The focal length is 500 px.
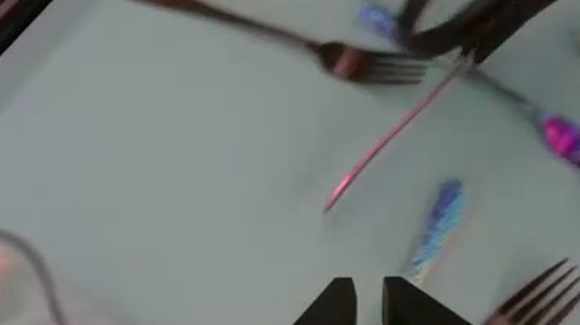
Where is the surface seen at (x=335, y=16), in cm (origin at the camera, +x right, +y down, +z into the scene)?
(3.0, -9.4, 33.2)

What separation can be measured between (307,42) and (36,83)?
17.1 centimetres

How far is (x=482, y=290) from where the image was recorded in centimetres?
25.4

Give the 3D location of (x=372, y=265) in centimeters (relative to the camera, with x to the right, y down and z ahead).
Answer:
(4.5, 5.6, 26.3)

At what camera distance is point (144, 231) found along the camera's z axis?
0.28 meters

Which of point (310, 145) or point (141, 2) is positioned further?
point (141, 2)

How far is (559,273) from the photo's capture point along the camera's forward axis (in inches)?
10.05

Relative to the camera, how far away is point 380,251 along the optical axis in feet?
0.87

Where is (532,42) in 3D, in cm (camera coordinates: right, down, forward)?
(15.5, -7.6, 31.6)

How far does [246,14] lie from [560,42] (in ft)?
0.66

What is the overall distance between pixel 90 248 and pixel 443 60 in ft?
0.78

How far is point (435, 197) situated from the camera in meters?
0.28

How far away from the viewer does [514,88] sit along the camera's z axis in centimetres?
30.3

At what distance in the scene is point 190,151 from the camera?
0.30 meters

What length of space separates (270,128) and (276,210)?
0.169 ft

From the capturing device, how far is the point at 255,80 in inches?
12.42

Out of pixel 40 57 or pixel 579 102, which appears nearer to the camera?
pixel 579 102

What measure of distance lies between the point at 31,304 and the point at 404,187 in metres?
0.21

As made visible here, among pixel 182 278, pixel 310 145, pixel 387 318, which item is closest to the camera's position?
pixel 387 318

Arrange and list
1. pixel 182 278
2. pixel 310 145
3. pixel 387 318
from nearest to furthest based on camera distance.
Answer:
1. pixel 387 318
2. pixel 182 278
3. pixel 310 145

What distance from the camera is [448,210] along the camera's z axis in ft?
0.89

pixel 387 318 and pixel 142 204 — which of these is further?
pixel 142 204
